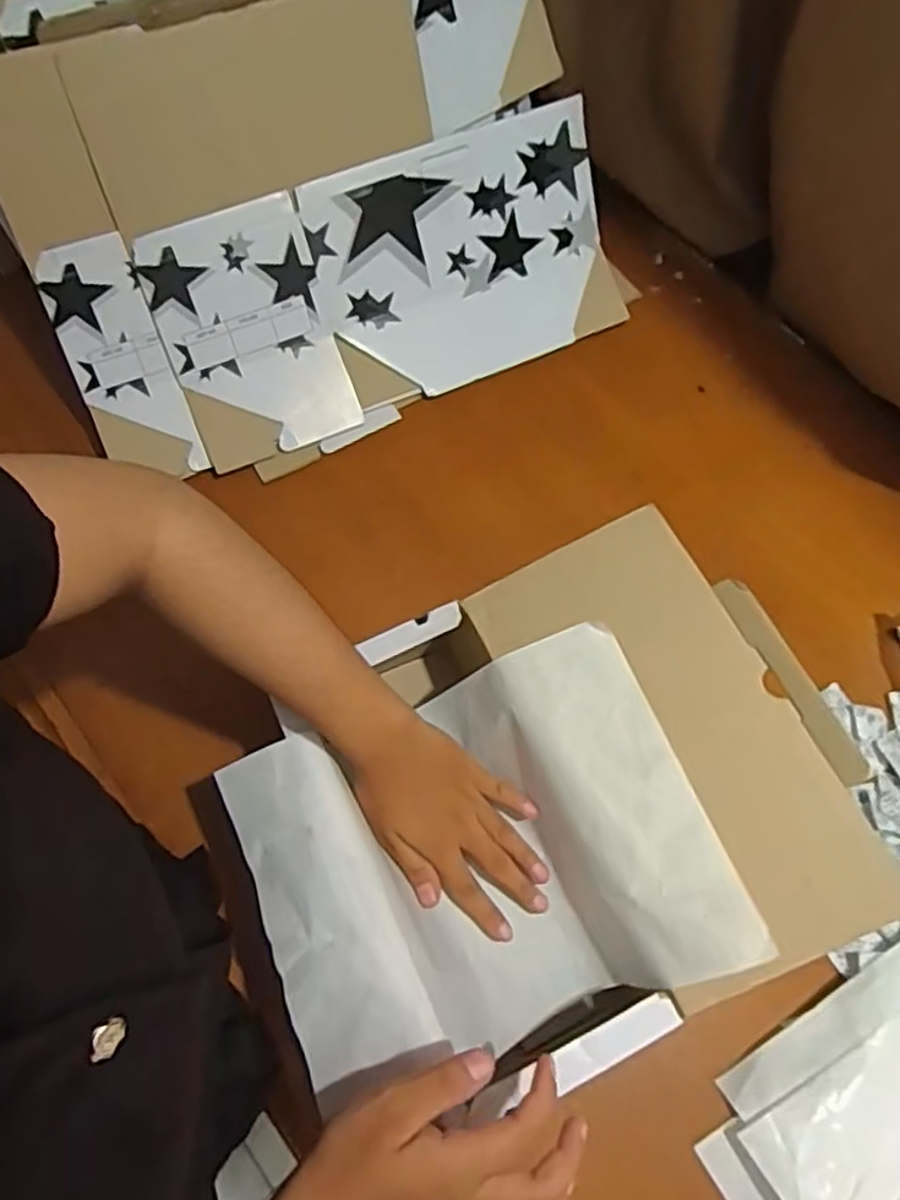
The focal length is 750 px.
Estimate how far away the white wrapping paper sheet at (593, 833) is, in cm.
46.8
